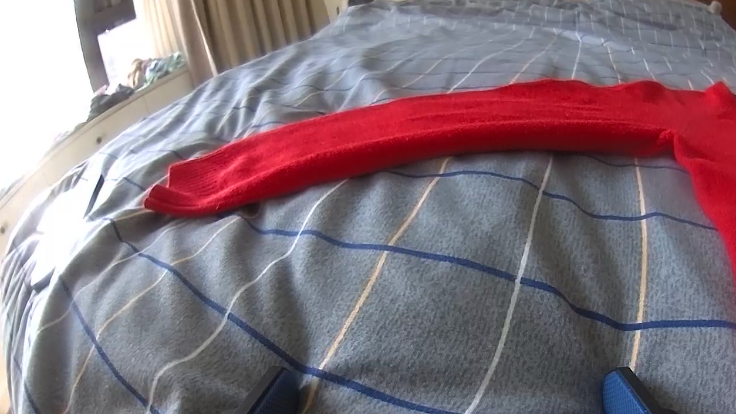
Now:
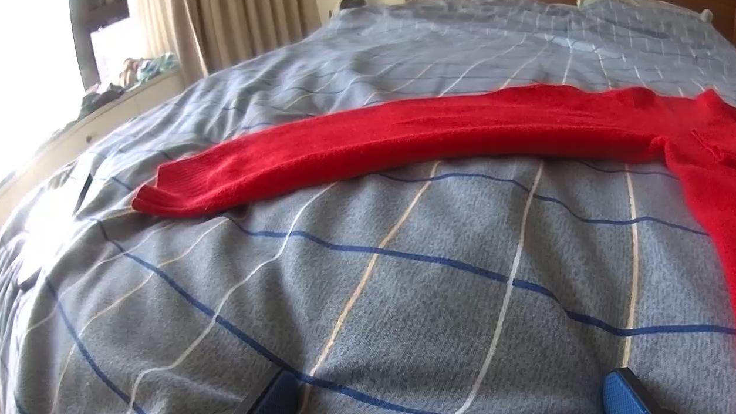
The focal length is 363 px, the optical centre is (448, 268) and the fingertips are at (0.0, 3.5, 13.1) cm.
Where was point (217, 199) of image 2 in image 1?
[228, 197]
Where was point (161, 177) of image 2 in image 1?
[172, 177]
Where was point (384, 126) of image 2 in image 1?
[392, 123]
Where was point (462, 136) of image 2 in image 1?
[471, 132]
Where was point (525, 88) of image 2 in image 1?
[534, 83]
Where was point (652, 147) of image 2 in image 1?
[661, 140]
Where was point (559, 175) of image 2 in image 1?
[568, 170]
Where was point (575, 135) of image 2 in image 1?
[583, 130]
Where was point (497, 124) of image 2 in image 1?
[505, 120]
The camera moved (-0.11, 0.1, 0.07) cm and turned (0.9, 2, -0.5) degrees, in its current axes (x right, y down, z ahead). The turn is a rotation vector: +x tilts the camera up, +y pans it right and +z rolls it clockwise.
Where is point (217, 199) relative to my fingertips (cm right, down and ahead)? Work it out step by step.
Match in image 1: (228, 197)
Lens distortion: too large to triangulate
Depth ≈ 17.0 cm
Right of the camera ≈ -12.9 cm
Down from the camera ≈ -3.9 cm
Offset = (right, down, depth) - fingertips = (-12.9, -3.9, 17.0) - (0.0, 3.5, 13.1) = (-12.9, -7.4, 3.9) cm
Would the fingertips close on that exact spot? no
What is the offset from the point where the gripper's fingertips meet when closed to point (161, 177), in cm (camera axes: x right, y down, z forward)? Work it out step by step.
Match in image 1: (172, 177)
Lens distortion: too large to triangulate
Depth ≈ 18.8 cm
Right of the camera ≈ -20.1 cm
Down from the camera ≈ -6.3 cm
Offset = (right, down, depth) - fingertips = (-20.1, -6.3, 18.8) - (0.0, 3.5, 13.1) = (-20.1, -9.8, 5.7) cm
Would the fingertips close on that exact spot? no
